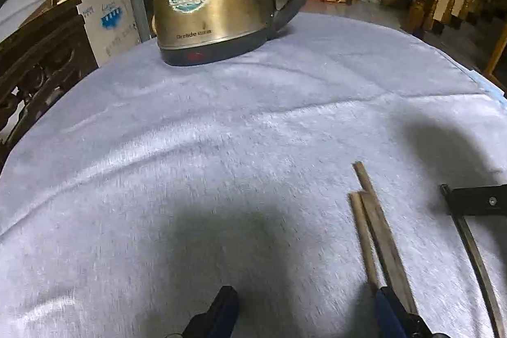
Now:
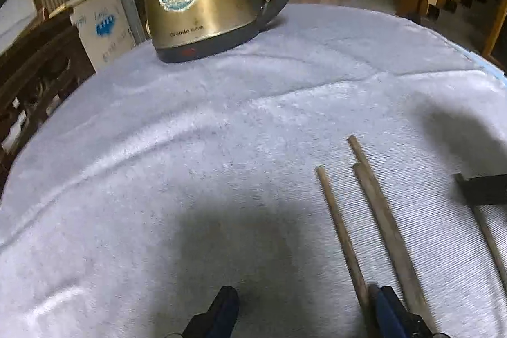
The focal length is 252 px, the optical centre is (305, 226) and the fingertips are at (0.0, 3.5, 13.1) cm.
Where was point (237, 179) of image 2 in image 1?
[239, 199]
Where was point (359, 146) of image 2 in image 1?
[365, 173]
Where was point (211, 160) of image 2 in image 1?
[213, 177]
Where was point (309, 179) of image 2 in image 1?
[314, 207]
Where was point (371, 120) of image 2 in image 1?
[378, 145]
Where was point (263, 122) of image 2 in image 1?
[268, 139]
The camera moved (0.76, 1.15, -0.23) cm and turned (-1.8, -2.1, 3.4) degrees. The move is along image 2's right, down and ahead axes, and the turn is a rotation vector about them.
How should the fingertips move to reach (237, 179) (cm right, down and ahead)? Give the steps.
Match in image 1: (239, 199)
Lens distortion: too large to triangulate
Depth by eye ≈ 16.1 cm
Right of the camera ≈ -4.5 cm
Down from the camera ≈ -3.1 cm
Offset = (right, down, depth) − fingertips = (-4.5, -3.1, 16.1) − (0.0, 3.5, 13.1) = (-4.5, -6.6, 3.0) cm
Would closing now pinch that exact spot? no
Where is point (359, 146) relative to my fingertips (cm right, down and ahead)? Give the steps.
Match in image 1: (365, 173)
Lens distortion: too large to triangulate
Depth by eye ≈ 17.5 cm
Right of the camera ≈ 4.0 cm
Down from the camera ≈ -5.8 cm
Offset = (right, down, depth) − fingertips = (4.0, -5.8, 17.5) − (0.0, 3.5, 13.1) = (4.0, -9.3, 4.4) cm
Would closing now pinch that exact spot? no
